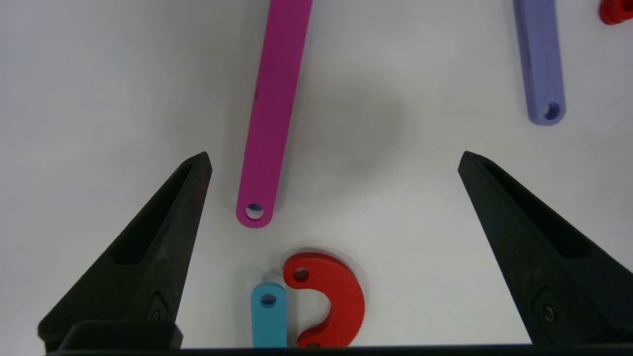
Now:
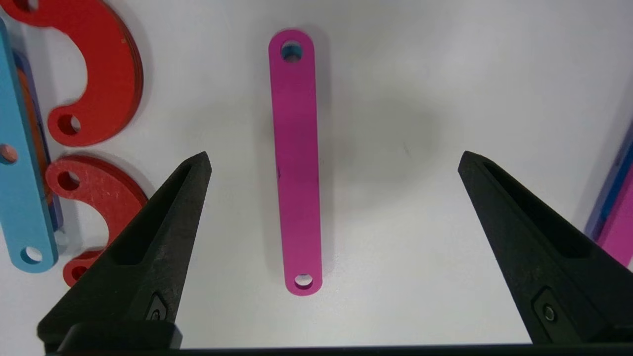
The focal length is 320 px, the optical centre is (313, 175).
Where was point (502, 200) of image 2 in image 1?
on the gripper
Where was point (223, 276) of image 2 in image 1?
out of view
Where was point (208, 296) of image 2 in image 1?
out of view
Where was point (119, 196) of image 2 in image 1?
out of view
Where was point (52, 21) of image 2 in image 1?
[315, 285]
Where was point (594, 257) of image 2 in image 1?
on the gripper
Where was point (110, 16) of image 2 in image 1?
[354, 278]
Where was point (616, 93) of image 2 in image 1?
out of view
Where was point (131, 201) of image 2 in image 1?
out of view
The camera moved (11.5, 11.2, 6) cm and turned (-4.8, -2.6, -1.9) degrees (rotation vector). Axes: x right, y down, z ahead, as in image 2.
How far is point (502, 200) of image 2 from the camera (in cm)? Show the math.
Match in image 1: it moves with the camera, so can't triangulate
Estimated depth ~ 9.4 cm
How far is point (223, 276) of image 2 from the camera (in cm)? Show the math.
Match in image 1: out of view, so can't triangulate
Estimated depth ~ 17.5 cm
